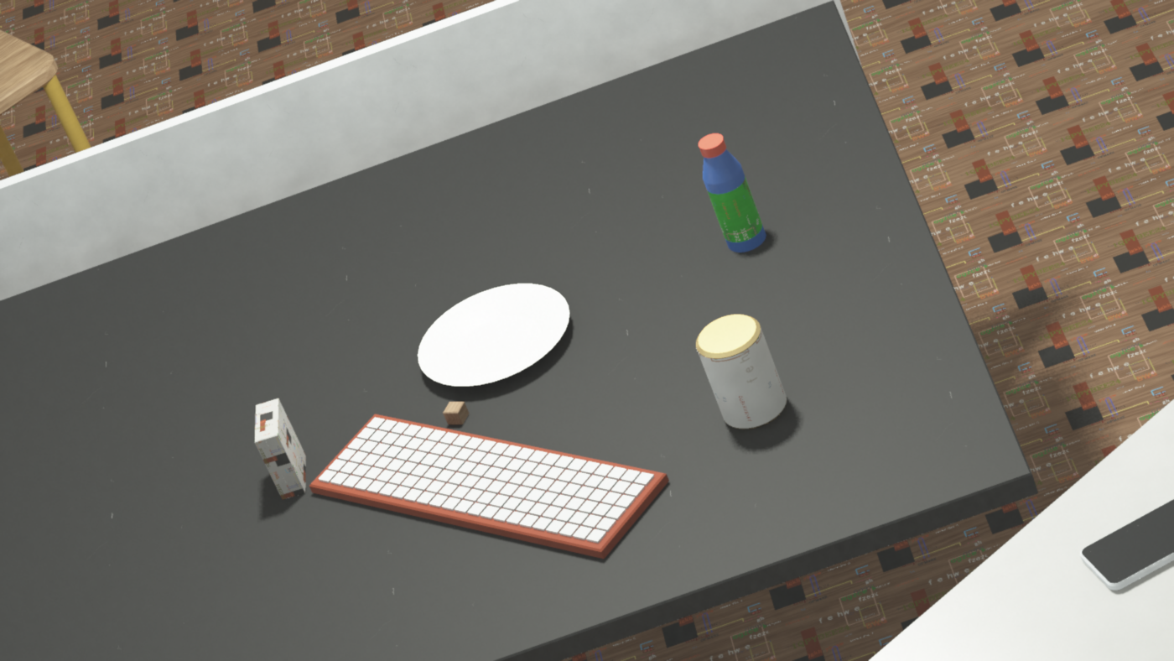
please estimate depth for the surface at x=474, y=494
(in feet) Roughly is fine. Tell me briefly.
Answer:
The surface at x=474, y=494 sits 13 feet from the camera.
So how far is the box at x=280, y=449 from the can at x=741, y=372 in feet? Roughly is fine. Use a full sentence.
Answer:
The straight-line distance between the box at x=280, y=449 and the can at x=741, y=372 is 2 feet.
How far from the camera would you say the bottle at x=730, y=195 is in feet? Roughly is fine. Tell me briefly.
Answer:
The scene depth at the bottle at x=730, y=195 is 13 feet.
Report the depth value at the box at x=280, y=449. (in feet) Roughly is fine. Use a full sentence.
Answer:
The range from the camera to the box at x=280, y=449 is 13 feet.
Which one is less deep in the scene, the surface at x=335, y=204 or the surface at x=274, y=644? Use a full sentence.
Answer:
Comparing the surface at x=335, y=204 with the surface at x=274, y=644, the nearer to the camera is the surface at x=274, y=644.
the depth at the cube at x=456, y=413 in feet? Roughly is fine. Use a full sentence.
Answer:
From the viewpoint of this photo, the cube at x=456, y=413 is 13 feet away.
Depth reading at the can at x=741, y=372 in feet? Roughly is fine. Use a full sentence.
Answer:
In this image, the depth of the can at x=741, y=372 is roughly 13 feet.
